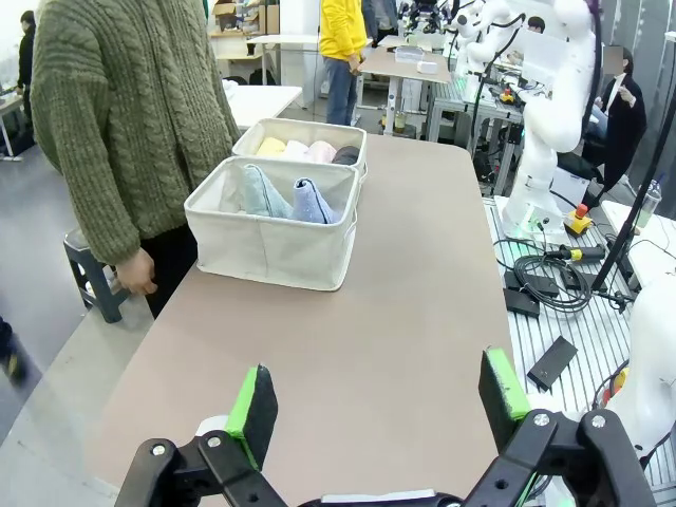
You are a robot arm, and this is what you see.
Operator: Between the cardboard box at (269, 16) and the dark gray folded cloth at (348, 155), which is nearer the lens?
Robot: dark gray folded cloth
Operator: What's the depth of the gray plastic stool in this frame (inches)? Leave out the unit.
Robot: 57.5
